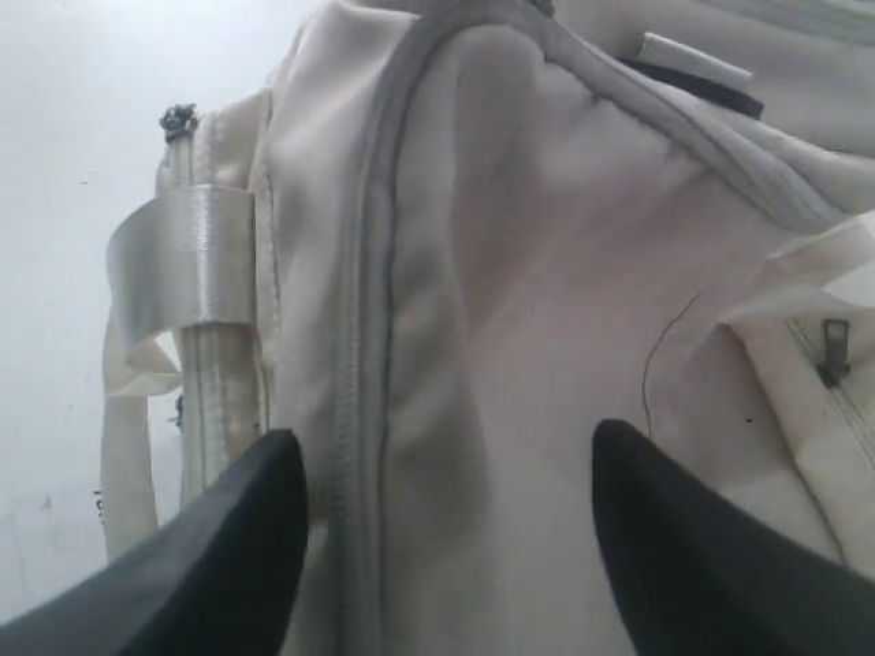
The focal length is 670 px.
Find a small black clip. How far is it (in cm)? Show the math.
Position in the image: (834, 368)
Opposite edges: (833, 319), (833, 386)
Apparent size = 386 - 319 = 67 px
Real size: about 3.4 cm
Depth = focal length * real size / apparent size = 670 * 3.4 / 67 = 34.0 cm
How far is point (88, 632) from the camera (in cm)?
6.4
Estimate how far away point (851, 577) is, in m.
0.070
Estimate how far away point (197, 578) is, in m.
0.075
